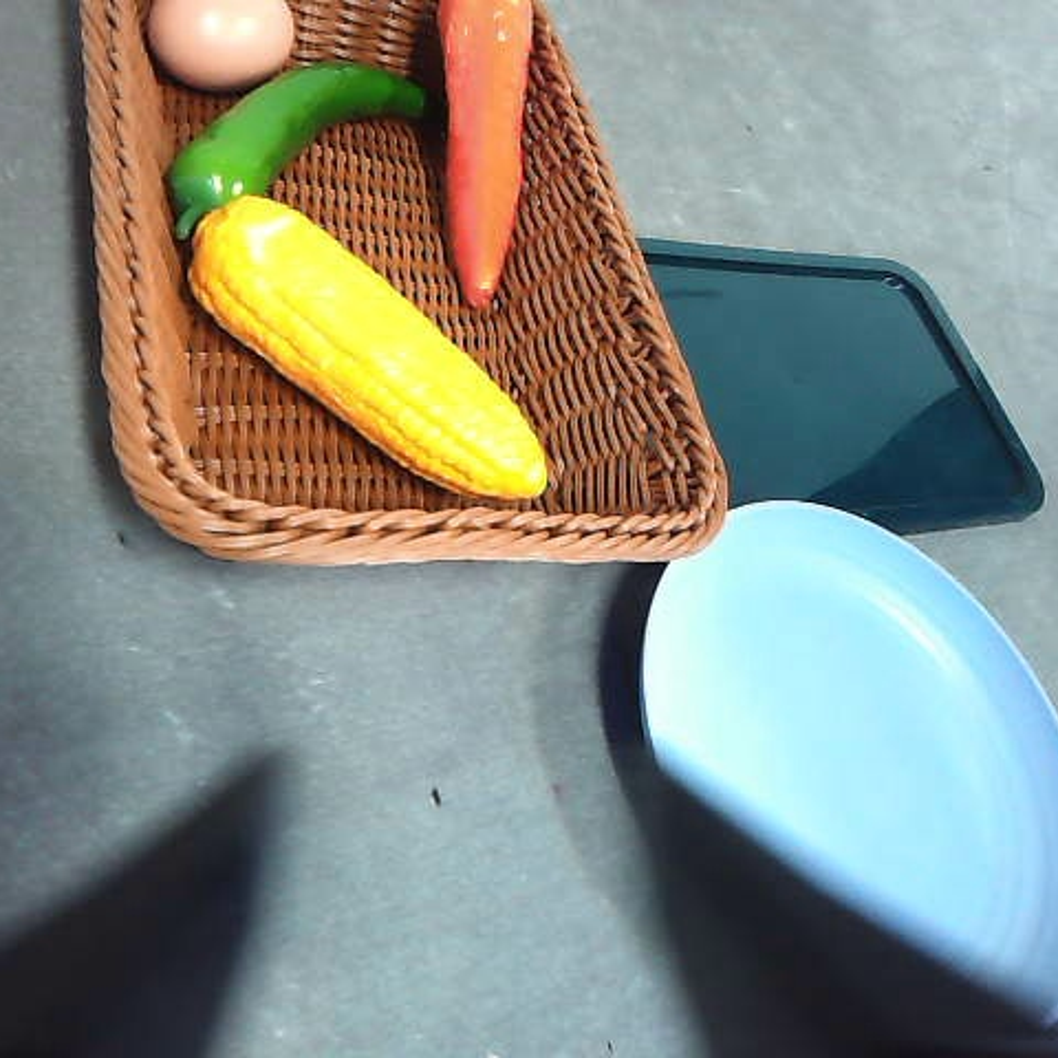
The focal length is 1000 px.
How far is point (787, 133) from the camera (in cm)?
62.0
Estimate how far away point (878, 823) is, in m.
0.377
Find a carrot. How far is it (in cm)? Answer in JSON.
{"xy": [486, 135], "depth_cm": 40.3}
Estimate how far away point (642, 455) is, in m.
0.352
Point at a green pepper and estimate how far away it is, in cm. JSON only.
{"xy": [263, 131], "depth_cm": 36.8}
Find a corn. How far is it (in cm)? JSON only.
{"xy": [364, 347], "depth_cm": 31.7}
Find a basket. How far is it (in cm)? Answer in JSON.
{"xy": [153, 417], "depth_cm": 26.0}
